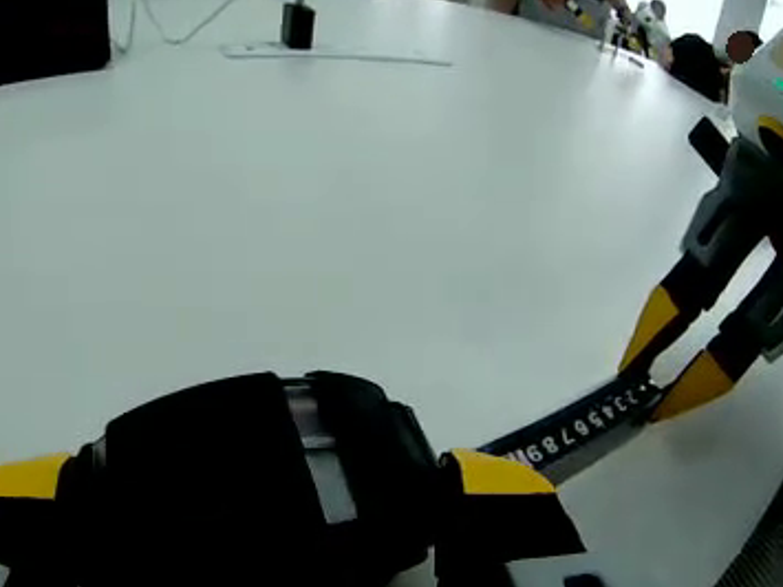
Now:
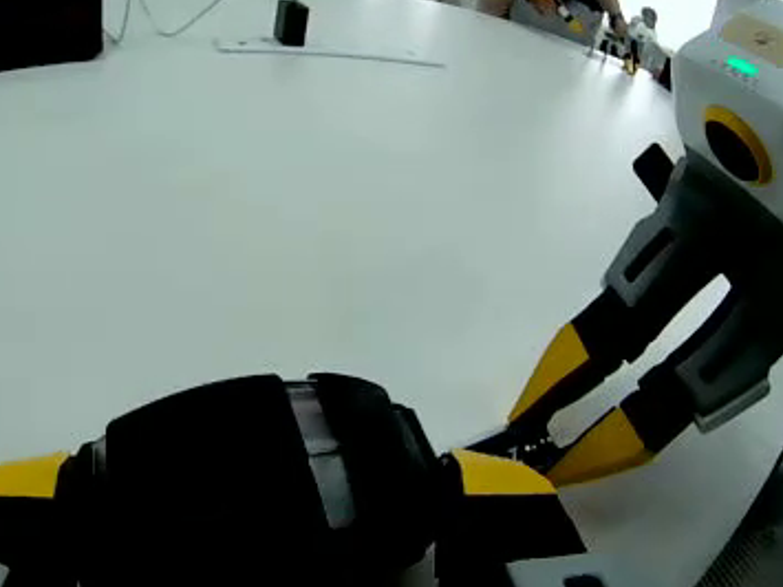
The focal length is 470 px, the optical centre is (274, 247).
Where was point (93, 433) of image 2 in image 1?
[96, 434]
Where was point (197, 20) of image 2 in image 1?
[204, 27]
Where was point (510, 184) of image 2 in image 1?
[522, 179]
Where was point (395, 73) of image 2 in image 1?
[405, 73]
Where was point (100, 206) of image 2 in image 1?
[108, 212]
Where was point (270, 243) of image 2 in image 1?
[278, 245]
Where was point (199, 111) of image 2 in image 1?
[207, 116]
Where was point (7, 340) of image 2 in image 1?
[15, 346]
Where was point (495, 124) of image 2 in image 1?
[506, 120]
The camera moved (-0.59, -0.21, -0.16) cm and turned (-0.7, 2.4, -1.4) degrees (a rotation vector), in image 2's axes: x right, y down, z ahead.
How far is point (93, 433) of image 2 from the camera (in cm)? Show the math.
Match in image 1: (96, 434)
Lens distortion: too large to triangulate
Depth ≈ 15.5 cm
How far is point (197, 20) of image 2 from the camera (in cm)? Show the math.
Match in image 1: (204, 27)
Lens distortion: too large to triangulate
Depth ≈ 59.3 cm
